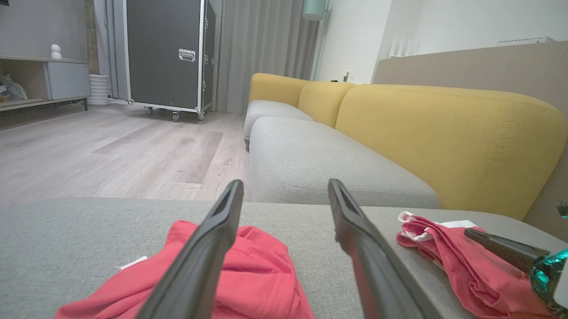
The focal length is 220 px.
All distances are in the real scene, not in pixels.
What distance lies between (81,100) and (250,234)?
3223 mm

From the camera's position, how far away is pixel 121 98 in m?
3.027

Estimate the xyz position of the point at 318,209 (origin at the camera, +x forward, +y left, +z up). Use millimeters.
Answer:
(392, -63, -72)

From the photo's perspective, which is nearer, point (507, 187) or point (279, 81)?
point (507, 187)

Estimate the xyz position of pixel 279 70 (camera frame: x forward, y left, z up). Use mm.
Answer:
(3311, 66, 1518)

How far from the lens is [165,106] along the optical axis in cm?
221.9

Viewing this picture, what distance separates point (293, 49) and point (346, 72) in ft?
4.602

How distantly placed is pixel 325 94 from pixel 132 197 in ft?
5.091

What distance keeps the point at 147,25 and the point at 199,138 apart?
3.898ft

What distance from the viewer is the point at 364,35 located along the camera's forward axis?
1.936 meters

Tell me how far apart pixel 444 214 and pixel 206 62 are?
101.60 inches

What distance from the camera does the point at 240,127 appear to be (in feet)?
8.400

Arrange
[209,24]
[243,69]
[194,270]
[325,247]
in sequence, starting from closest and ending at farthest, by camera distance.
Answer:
[194,270] → [325,247] → [209,24] → [243,69]

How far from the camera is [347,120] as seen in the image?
57.72 inches

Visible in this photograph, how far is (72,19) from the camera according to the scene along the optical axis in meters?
2.171

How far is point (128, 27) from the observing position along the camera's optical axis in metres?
1.922

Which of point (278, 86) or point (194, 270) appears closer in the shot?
point (194, 270)

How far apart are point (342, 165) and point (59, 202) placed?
2.136ft

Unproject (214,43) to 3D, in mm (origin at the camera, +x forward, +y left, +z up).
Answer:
(2821, 921, 1669)

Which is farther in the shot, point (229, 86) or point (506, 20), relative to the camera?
point (229, 86)

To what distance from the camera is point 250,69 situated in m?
3.225

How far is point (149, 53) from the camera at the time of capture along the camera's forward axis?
6.676 feet

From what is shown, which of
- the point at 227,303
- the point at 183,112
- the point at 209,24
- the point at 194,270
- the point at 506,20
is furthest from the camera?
the point at 183,112
